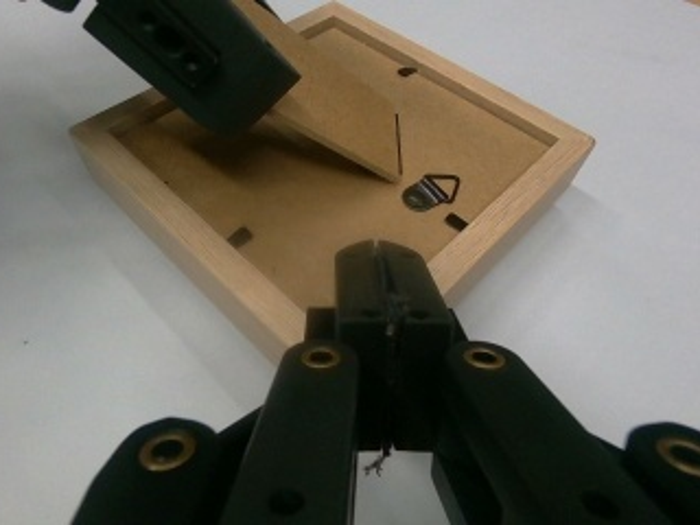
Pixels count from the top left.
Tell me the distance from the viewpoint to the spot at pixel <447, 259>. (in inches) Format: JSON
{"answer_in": 4.9}
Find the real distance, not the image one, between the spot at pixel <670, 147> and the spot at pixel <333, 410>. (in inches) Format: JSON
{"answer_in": 8.3}
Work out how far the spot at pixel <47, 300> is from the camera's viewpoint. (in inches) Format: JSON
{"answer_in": 5.6}
